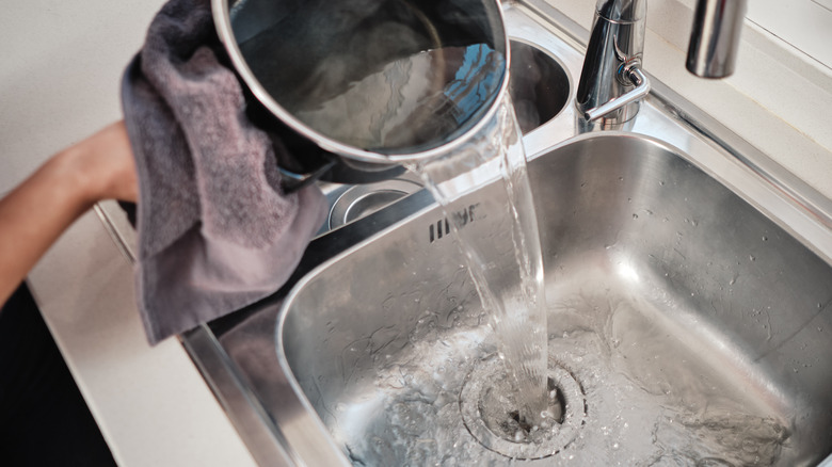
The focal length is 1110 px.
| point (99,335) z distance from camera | 0.870 meters |
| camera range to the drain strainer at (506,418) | 0.988 meters |
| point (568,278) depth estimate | 1.070 meters |
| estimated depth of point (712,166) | 0.964 meters |
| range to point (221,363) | 0.859 meters |
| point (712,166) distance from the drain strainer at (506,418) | 0.286 meters |
